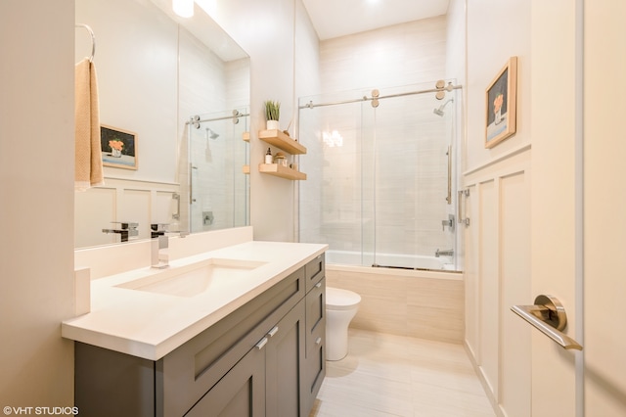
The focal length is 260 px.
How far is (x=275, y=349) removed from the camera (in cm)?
93

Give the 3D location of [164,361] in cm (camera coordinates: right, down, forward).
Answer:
(-29, 30, 51)

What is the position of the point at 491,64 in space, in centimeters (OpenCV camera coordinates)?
(102, -83, 150)

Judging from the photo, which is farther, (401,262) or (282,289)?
(401,262)

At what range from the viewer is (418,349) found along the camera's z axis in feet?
6.75

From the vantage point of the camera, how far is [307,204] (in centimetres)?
302

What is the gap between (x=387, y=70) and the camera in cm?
323

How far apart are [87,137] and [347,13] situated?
3193 mm

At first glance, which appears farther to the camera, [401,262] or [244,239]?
[401,262]

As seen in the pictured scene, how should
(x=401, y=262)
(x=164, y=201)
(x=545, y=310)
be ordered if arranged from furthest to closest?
(x=401, y=262) → (x=164, y=201) → (x=545, y=310)

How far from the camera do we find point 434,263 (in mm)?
2646

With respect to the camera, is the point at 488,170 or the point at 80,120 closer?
the point at 80,120

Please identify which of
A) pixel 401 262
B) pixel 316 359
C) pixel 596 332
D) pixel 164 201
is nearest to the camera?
pixel 596 332

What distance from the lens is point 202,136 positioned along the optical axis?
4.53ft

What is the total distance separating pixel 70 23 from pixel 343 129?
9.22 feet

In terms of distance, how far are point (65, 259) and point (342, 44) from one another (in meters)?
3.75

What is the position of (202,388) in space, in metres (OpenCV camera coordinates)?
(-0.25, 0.41, 0.60)

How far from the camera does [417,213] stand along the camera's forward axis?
9.54 ft

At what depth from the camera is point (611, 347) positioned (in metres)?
0.34

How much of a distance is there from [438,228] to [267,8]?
258 centimetres

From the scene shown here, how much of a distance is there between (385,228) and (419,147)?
3.22 ft

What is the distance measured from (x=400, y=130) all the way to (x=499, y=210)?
188 cm

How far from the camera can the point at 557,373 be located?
1.46ft
